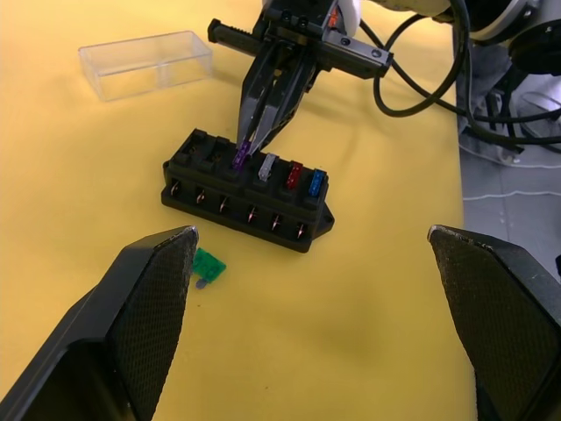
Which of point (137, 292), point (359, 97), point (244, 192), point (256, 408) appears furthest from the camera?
point (359, 97)

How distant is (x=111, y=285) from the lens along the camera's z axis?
0.213ft

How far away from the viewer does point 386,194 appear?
247mm

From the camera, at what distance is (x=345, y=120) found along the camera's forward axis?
29.1 centimetres

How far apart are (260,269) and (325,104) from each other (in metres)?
0.17

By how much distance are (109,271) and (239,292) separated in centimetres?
11.9

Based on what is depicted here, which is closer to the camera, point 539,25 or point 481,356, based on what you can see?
point 481,356

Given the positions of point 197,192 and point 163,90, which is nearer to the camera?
point 197,192

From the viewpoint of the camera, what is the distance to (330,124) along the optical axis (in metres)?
0.28

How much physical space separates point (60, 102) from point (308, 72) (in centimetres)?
17.9

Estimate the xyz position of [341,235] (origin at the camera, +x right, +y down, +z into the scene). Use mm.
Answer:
(38, 17, 218)

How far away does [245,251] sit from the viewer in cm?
19.9

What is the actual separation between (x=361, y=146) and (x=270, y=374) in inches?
7.24

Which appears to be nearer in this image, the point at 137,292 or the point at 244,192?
the point at 137,292

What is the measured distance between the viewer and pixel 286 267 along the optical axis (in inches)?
7.78

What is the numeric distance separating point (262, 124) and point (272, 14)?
6.6 cm

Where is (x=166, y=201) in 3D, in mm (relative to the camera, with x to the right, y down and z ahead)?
(-66, -4, 200)

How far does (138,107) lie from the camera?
0.26 metres

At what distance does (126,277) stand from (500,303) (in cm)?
7.6

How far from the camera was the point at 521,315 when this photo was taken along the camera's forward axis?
6.4 cm

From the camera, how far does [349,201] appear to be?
0.24m

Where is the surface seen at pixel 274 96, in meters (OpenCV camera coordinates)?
(-0.003, -0.065, 0.200)

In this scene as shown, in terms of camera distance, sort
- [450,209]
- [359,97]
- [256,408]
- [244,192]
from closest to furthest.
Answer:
[256,408], [244,192], [450,209], [359,97]
